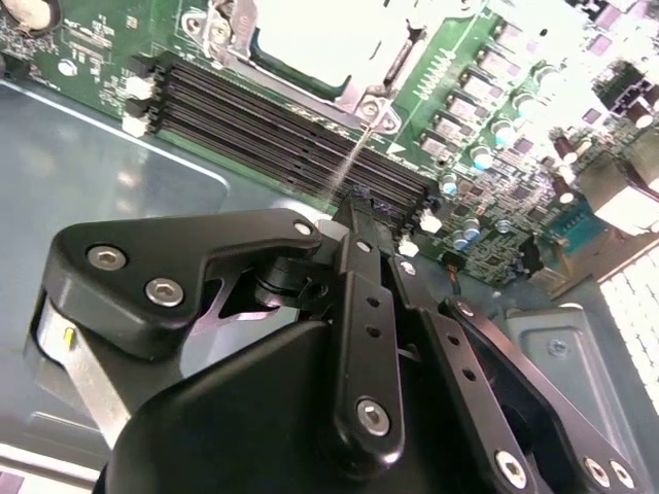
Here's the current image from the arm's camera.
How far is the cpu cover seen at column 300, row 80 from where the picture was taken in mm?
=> approximately 175 millimetres
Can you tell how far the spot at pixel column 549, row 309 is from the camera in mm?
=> approximately 197 millimetres
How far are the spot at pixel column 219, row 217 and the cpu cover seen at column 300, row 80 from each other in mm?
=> approximately 101 millimetres
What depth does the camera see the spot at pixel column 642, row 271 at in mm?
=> approximately 171 millimetres
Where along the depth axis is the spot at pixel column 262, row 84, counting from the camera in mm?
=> approximately 181 millimetres
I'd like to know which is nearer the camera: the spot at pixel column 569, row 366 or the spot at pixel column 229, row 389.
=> the spot at pixel column 229, row 389
